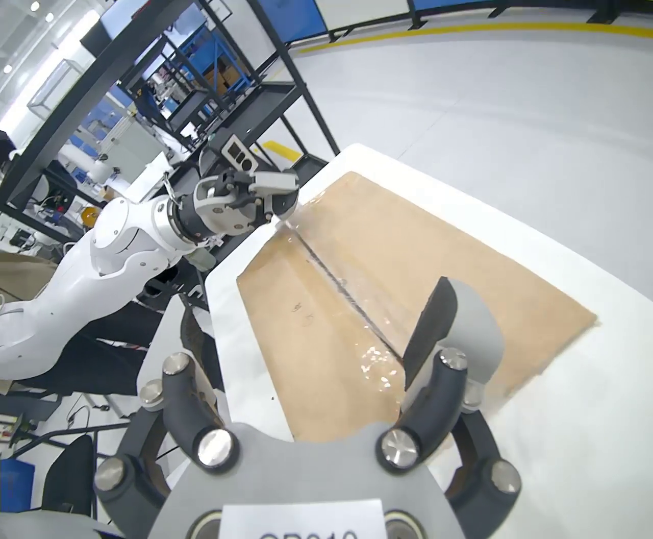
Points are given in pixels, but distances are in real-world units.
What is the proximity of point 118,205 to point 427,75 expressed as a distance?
1949 mm

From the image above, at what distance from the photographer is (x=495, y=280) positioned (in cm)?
19.1

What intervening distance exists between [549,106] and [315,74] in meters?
2.092

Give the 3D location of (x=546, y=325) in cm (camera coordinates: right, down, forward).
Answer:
(15.6, 4.0, 16.0)

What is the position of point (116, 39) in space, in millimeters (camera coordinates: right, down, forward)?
(-426, -482, 462)

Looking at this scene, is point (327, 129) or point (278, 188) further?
point (327, 129)

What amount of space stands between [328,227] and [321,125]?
2.063ft

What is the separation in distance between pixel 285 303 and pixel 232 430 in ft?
0.768

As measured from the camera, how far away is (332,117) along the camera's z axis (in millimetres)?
1821

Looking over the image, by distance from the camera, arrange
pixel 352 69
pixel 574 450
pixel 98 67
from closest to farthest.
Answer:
pixel 574 450, pixel 98 67, pixel 352 69

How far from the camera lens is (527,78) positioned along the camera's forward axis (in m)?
1.147

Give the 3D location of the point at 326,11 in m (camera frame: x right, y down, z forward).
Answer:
(0.079, -2.615, 2.330)

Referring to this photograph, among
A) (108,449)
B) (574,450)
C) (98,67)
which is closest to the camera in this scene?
(574,450)

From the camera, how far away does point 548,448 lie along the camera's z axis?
232mm

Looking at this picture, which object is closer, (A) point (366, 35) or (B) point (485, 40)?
(B) point (485, 40)

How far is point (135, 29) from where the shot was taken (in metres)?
0.469

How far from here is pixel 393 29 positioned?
2.095m

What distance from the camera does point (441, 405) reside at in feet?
0.215

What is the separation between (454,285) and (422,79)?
6.537 ft

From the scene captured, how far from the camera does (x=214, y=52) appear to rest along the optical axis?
266.5 cm

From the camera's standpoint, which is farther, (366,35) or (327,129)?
(366,35)

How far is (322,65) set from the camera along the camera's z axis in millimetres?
2406

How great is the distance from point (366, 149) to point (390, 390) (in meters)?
0.591
